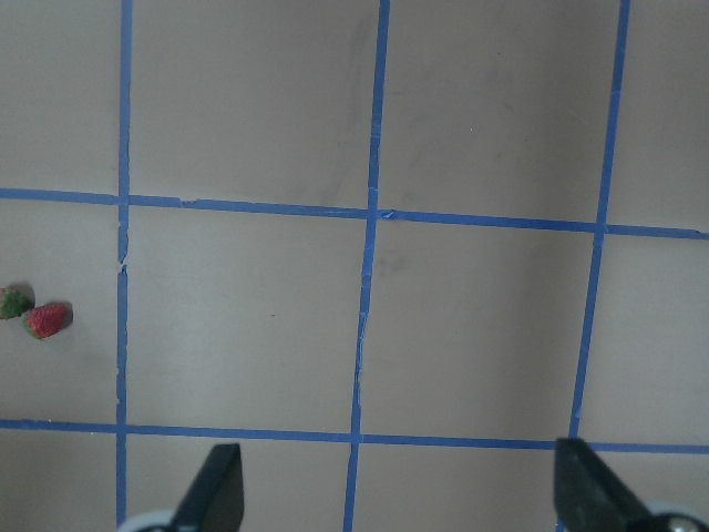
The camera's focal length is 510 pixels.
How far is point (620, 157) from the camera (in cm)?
52.1
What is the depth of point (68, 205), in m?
0.500
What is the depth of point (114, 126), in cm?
49.2
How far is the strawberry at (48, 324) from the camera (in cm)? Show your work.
True size ≈ 2.9 cm
Edges: (42, 306), (52, 334)
Size in the image = √((52 − 42)² + (334 − 306)²) = 30 px
Distance from the camera = focal length × true size ÷ size in the image = 510 × 2.9 ÷ 30 = 49.3 cm
